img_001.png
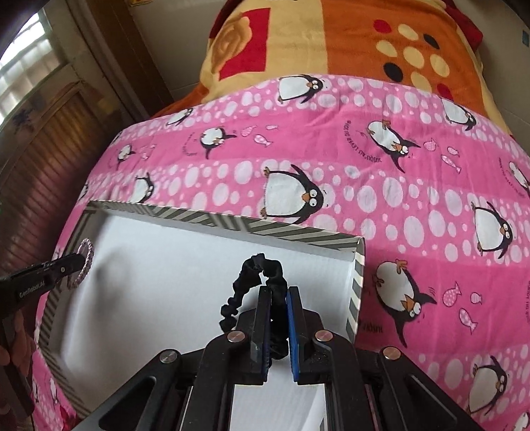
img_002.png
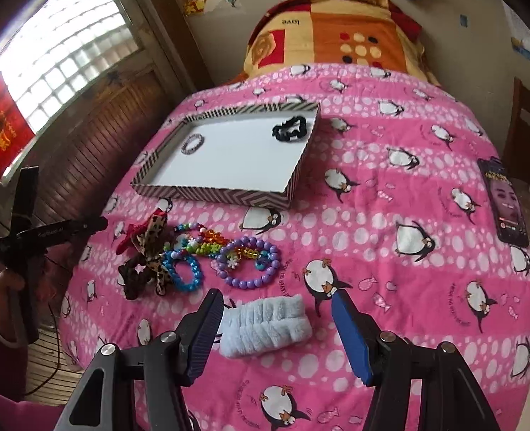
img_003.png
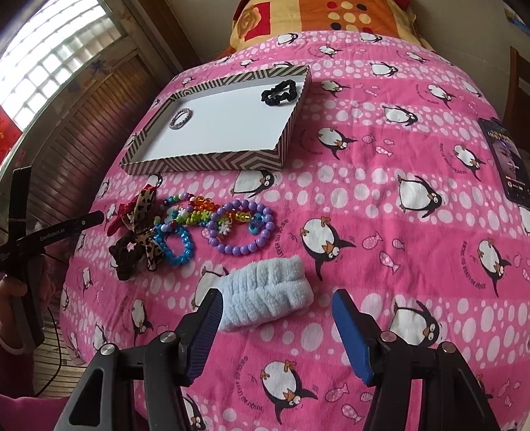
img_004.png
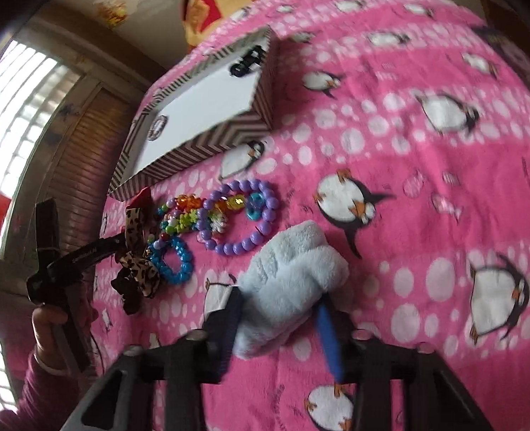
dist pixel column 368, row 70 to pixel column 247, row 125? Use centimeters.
13.5
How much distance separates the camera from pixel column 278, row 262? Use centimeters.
11.4
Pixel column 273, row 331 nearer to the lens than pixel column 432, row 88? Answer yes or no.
yes
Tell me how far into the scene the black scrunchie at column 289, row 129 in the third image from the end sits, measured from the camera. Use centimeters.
37.7
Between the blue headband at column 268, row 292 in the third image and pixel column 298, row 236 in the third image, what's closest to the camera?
blue headband at column 268, row 292 in the third image
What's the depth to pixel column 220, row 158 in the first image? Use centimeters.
22.1
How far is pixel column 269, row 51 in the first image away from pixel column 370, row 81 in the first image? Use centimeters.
15.0
